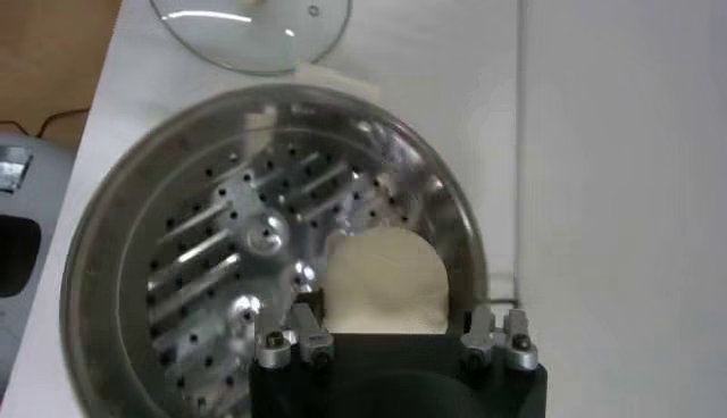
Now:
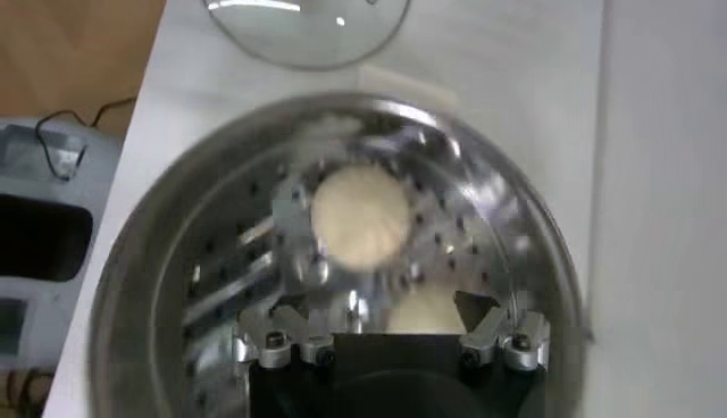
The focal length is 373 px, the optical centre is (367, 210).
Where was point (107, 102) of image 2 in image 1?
[53, 113]
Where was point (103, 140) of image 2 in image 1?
[52, 150]
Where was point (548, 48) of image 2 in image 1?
[490, 56]
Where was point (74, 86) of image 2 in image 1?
[16, 94]
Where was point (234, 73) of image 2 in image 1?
[186, 82]
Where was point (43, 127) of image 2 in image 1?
out of view
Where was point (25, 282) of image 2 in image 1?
out of view
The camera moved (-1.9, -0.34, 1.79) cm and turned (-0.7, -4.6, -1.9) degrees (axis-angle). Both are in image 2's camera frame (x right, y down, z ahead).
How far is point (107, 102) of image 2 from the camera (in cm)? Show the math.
Match in image 1: (53, 113)
Lens distortion: small
Without the rotation = (53, 113) rotated by (0.7, 4.6, 1.9) degrees = (103, 105)
Parallax in x = 103 − 107 = -4 px, too small to triangulate
Depth ≈ 105.4 cm
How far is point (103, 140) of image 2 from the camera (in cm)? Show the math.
Match in image 1: (52, 150)
Lens distortion: small
Without the rotation = (52, 150) rotated by (0.7, 4.6, 1.9) degrees = (102, 140)
Parallax in x = 102 − 103 = -1 px, too small to triangulate
Depth ≈ 83.5 cm
